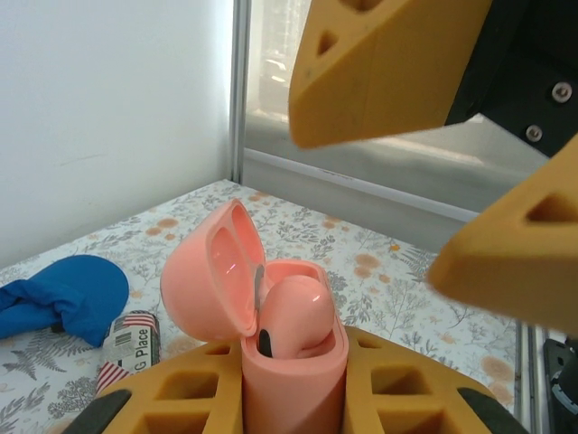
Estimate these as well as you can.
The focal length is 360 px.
[request] camera to the lid seen at <208, 276> distance pls
[centimetres] Roughly is fine.
[reply] 6 cm
[request] Point <226, 358> closer than point <93, 243>? (yes/no)
[reply] yes
[request] So how far away from us is point <69, 410> in this picture? [centimetres] Roughly is fine.
[reply] 36 cm
[request] Which of point <369, 123> and the charging case seen at <293, 402> is at the front, depth-wise?
[reply] the charging case seen at <293, 402>
